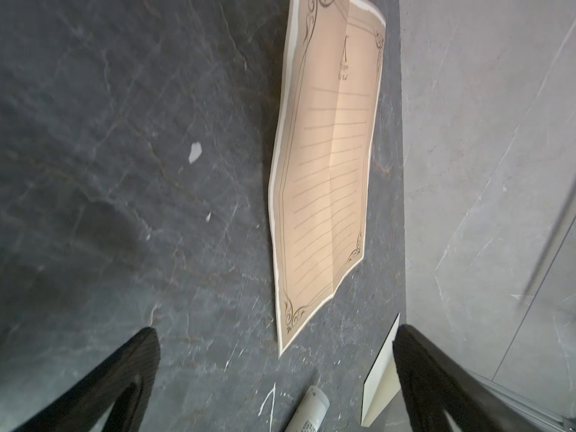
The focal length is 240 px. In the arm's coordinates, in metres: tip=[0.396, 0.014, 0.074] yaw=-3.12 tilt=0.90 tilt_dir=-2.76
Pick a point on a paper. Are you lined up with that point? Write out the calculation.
Paper: at (336, 30)
Where the gripper would land, going straight down: (188, 289)
Gap right in the picture ≈ 0.104 m
Gap up in the picture ≈ 0.147 m
Picture right, in the arm's axes = (cos(yaw), sin(yaw)) = (cos(-3.12), sin(-3.12)) = (-1.000, -0.022)
Picture up, in the arm's axes = (-sin(yaw), cos(yaw)) = (0.022, -1.000)
Move = gap right · picture right + gap up · picture up = 0.104 · (-1.000, -0.022) + 0.147 · (0.022, -1.000) = (-0.101, -0.149) m
Goal = tip + move = (0.396, 0.014) + (-0.101, -0.149) = (0.295, -0.135) m
Length of the move = √((-0.101)² + (-0.149)²) = 0.180 m
Lined up (within 0.02 m)? 0.180 ≥ 0.02, so no
